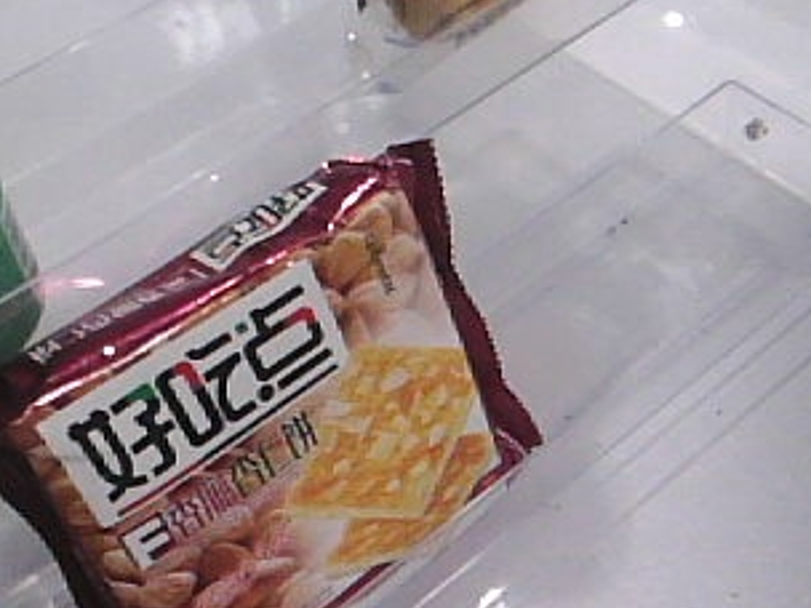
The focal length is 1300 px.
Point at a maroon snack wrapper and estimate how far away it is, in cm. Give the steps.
Location: (276, 420)
Edge pixels: (56, 559), (468, 297)
Span in the image = sqrt((468 - 56)**2 + (559 - 297)**2) = 488 px
Physical span ~ 13.7 cm
Depth = focal length * physical span / span in the image = 1300 * 13.7 / 488 = 36.5 cm
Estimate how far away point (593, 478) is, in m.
0.446
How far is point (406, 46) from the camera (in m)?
0.396
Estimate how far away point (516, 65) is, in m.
0.421
